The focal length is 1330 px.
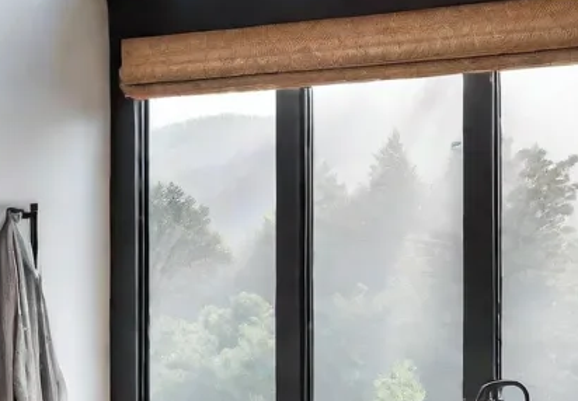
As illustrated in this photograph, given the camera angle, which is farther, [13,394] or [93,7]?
[93,7]

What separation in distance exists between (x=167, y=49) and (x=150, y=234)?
72 cm

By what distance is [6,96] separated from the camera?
179 inches

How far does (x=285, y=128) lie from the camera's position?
4938 mm

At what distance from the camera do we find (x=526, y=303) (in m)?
4.61

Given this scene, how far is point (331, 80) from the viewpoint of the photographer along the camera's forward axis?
4.83 metres

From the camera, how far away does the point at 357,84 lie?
4.91m

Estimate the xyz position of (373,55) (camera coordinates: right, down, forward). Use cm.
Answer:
(30, -52, 478)

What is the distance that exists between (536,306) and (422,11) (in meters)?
1.11

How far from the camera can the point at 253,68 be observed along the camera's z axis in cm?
494

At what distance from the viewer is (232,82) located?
16.3ft

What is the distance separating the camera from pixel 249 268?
16.4ft

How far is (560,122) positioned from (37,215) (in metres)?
1.84

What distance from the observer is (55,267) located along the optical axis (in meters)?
4.78

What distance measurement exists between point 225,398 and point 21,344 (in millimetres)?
953

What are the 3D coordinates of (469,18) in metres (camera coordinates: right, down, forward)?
(0.62, -0.63, 4.67)

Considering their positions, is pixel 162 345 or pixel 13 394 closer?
pixel 13 394

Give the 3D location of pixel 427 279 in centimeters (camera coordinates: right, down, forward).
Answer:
(49, 28, 473)

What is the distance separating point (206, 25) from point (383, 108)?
0.77 metres

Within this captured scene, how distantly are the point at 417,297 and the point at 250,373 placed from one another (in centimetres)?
71
